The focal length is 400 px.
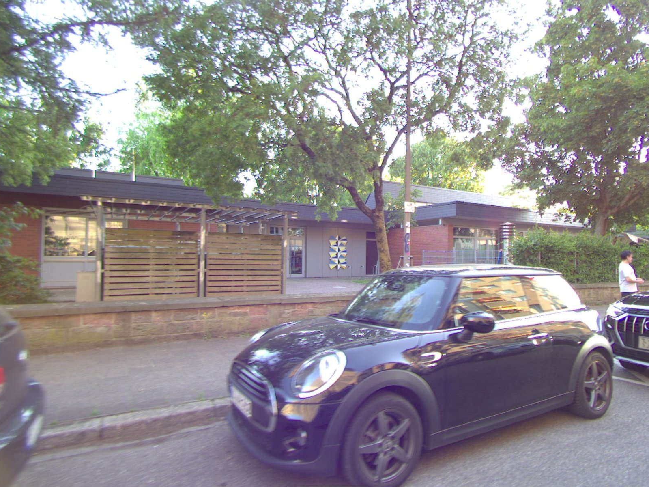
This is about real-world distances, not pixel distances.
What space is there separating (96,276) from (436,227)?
15.6 m

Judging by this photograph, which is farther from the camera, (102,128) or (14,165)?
(14,165)

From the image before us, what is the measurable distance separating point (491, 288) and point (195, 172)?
6893 millimetres

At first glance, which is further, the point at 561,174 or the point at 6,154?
the point at 561,174

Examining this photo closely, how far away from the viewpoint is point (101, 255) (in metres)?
8.12

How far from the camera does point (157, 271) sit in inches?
336

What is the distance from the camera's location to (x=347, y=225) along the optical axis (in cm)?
2340

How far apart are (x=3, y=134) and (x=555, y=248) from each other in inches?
625

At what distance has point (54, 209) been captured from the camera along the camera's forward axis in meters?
14.6

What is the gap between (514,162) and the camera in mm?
21245

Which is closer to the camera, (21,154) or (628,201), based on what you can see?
(21,154)

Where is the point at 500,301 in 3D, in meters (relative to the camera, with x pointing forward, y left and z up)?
(4.49, -2.01, -0.64)

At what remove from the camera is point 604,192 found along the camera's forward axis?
1566 centimetres

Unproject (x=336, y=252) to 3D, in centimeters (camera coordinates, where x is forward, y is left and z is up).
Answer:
(2279, -74, -49)

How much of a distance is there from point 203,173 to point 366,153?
119 inches

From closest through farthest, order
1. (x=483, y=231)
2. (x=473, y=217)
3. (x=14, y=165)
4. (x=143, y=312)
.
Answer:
1. (x=143, y=312)
2. (x=14, y=165)
3. (x=473, y=217)
4. (x=483, y=231)

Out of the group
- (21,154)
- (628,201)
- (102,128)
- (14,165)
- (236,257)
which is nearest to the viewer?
(102,128)

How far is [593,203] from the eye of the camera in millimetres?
15827

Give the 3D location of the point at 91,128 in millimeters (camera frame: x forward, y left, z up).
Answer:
(7618, 4347, 2064)

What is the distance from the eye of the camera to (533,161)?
18391mm

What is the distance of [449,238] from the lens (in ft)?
64.5

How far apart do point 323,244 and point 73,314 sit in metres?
17.1

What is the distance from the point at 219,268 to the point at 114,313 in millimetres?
3353
